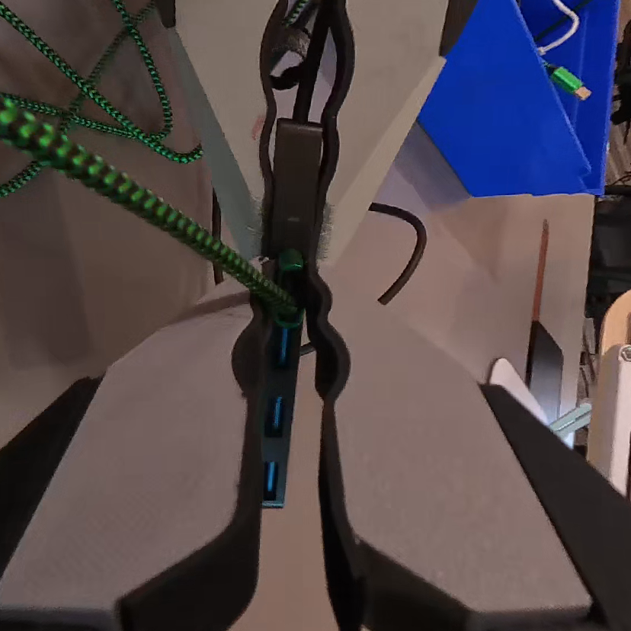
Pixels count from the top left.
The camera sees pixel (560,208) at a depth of 29.5 in.
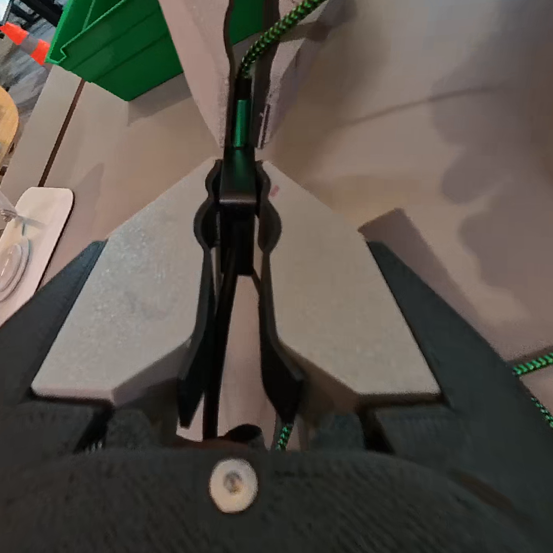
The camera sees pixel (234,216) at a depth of 4.5 in.
